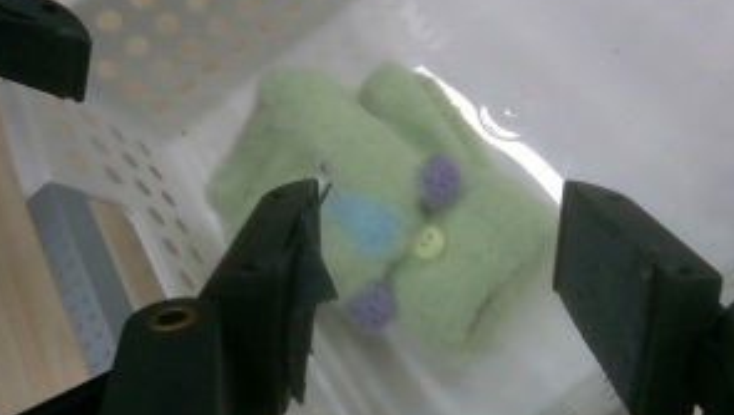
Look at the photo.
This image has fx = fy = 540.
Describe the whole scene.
A light green, felt-like fabric item lies in a white plastic basket, decorated with purple fuzzy balls, a blue patch and a yellow button. Dark gripper parts frame the view from both sides. A wood-toned surface and a grey piece are visible at the left edge.
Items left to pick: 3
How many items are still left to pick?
3 items
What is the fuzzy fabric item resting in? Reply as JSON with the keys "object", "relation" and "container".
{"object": "green fuzzy fabric item", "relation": "in", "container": "white plastic basket"}
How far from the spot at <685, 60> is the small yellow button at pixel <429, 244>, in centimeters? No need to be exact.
13 centimeters
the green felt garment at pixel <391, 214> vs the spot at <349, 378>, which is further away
The spot at <349, 378>
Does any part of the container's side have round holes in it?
Yes, it does.
